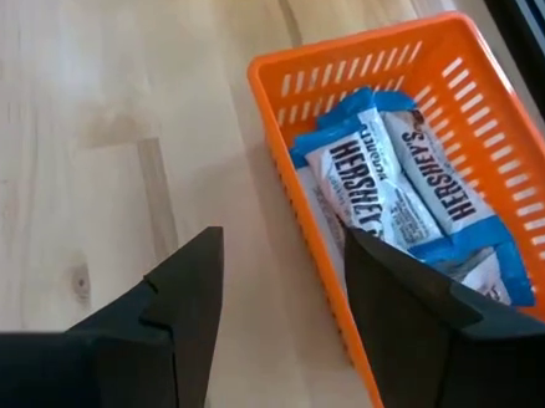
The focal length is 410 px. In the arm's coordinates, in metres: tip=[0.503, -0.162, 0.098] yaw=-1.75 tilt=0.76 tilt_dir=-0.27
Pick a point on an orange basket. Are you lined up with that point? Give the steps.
Orange basket: at (533, 209)
Where the gripper would land if it went straight down: (263, 295)
Error right in the picture ≈ 0.118 m
Error up in the picture ≈ 0.033 m
Picture right, in the arm's axes = (cos(yaw), sin(yaw)) = (cos(-1.75), sin(-1.75)) = (-0.178, -0.984)
Picture up, in the arm's axes = (-sin(yaw), cos(yaw)) = (0.984, -0.178)
Move = error right × picture right + error up × picture up = 0.118 × (-0.178, -0.984) + 0.033 × (0.984, -0.178) = (0.011, -0.122) m
Target = tip + move = (0.503, -0.162) + (0.011, -0.122) = (0.514, -0.284) m
Distance to move = √(0.011² + (-0.122)²) = 0.122 m
Lined up (within 0.02 m)? 0.122 ≥ 0.02, so no
